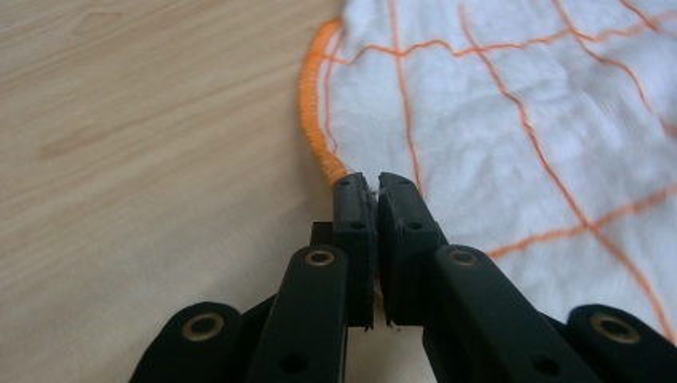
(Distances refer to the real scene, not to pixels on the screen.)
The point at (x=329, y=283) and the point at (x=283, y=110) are 9.2 cm apart.
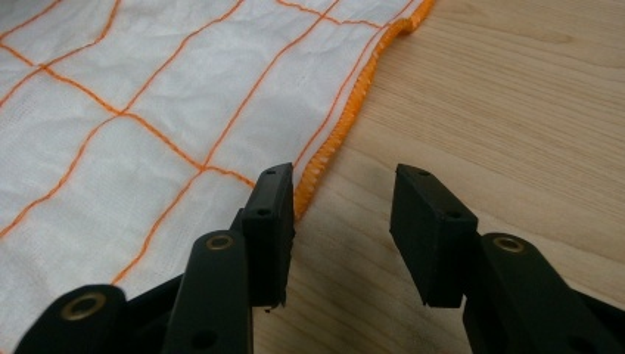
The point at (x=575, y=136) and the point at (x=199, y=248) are 15.4 cm apart.
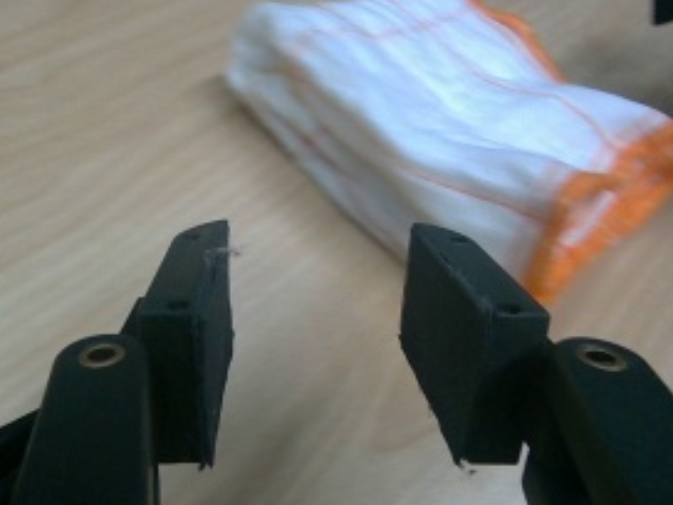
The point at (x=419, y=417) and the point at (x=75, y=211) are 12.2 cm apart.
